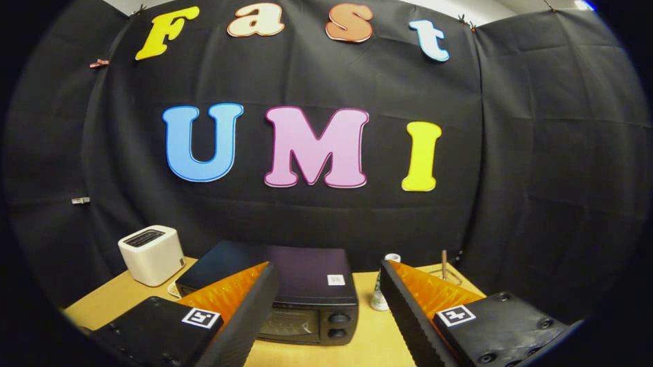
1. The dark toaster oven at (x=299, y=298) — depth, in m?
That's 0.319 meters.
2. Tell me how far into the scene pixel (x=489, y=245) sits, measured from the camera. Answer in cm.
It's roughly 79.6 centimeters from the lens.
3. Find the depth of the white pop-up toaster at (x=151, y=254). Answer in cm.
Looks like 45.5 centimeters.
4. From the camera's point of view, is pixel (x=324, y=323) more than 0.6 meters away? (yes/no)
no
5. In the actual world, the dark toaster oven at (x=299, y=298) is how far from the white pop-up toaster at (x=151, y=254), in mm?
It's about 460 millimeters.
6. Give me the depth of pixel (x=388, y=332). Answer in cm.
Maybe 39.8 centimeters.
